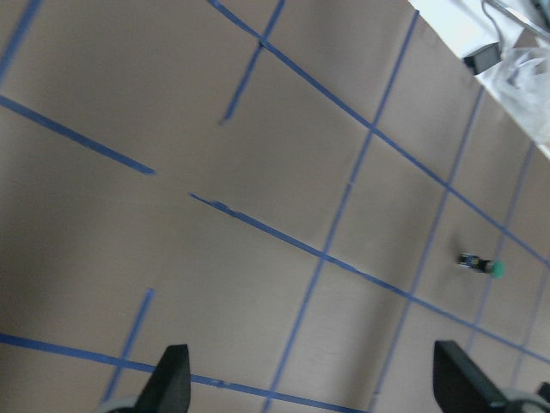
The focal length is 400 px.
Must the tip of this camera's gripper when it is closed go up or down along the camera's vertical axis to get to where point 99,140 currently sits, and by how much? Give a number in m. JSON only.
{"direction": "up", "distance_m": 0.138}

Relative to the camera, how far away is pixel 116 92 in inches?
18.96

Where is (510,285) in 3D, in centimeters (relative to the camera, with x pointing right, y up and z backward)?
(56.8, -18.9, -97.2)

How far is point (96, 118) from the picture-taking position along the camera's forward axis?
0.474 metres

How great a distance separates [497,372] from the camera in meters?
0.987

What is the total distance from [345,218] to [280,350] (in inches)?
9.57

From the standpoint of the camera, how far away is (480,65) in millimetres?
916

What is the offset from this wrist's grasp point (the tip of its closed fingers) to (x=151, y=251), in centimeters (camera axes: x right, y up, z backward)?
(-17.8, 0.0, -36.5)

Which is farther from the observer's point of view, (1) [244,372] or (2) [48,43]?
(1) [244,372]

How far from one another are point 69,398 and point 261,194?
1.193ft

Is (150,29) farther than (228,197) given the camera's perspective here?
No

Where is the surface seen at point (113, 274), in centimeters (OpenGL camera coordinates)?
(-20.8, -8.3, -50.4)

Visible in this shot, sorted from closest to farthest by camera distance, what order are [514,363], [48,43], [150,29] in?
[48,43]
[150,29]
[514,363]

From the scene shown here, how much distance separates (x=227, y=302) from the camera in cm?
59.0

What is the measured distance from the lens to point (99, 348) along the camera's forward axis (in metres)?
0.505

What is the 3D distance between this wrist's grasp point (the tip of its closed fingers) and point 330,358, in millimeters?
590

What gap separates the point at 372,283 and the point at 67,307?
1.644 ft

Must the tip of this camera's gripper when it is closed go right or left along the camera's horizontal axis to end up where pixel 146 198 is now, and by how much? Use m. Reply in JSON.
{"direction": "left", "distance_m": 0.181}

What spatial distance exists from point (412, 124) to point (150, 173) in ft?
1.593

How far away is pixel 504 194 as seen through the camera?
36.19 inches

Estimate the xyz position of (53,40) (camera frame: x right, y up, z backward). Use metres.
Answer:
(-0.249, 0.187, -0.442)

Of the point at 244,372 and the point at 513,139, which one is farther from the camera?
the point at 513,139

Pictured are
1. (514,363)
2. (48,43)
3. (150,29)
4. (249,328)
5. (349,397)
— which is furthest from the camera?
(514,363)

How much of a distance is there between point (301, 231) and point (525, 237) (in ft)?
2.208

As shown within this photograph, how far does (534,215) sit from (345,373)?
65.4cm

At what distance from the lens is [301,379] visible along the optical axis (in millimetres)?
677

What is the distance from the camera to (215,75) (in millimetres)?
542
